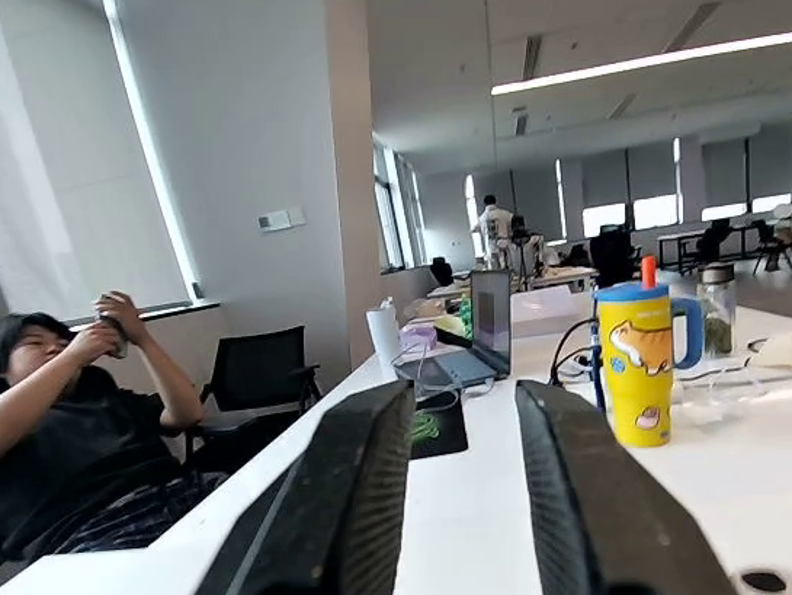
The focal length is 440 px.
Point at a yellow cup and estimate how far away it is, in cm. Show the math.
Pixel: (641, 354)
Edges: (646, 289), (663, 444)
Apparent size = √((663 − 646)² + (444 − 289)²) = 156 px
True size ≈ 19.8 cm
Distance from the camera = focal length × true size ÷ apparent size = 440 × 19.8 ÷ 156 = 55.8 cm
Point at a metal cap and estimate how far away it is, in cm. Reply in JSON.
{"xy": [772, 588], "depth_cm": 32.5}
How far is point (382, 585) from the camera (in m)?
0.067
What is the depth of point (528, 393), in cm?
8.6
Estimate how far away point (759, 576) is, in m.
0.337
